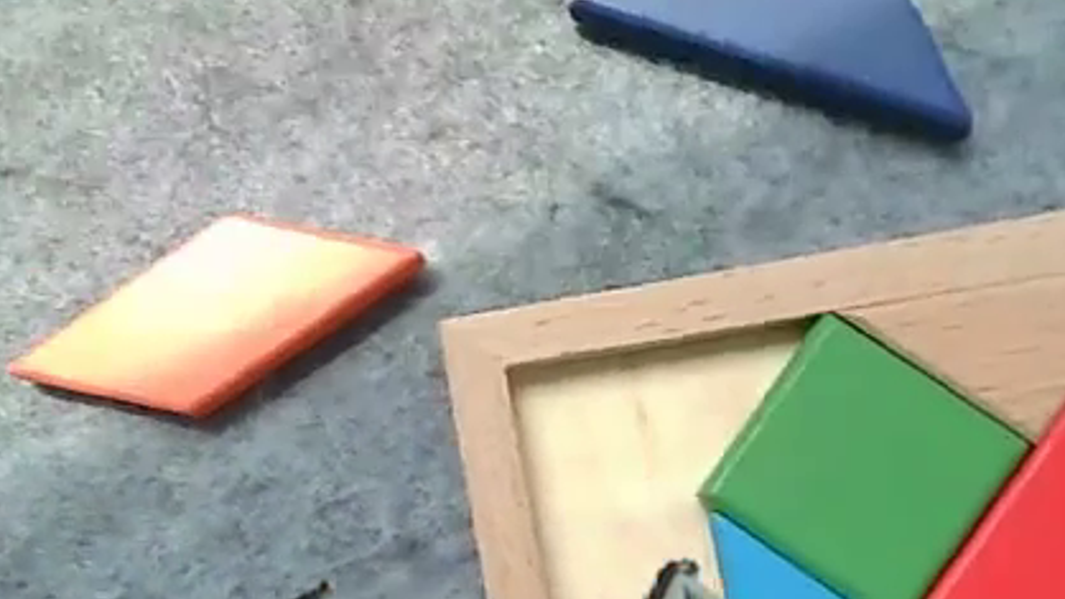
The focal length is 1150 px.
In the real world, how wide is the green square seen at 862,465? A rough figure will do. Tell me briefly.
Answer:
Around 36 millimetres across.
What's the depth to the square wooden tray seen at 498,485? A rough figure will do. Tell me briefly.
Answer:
Depth: 185 millimetres.
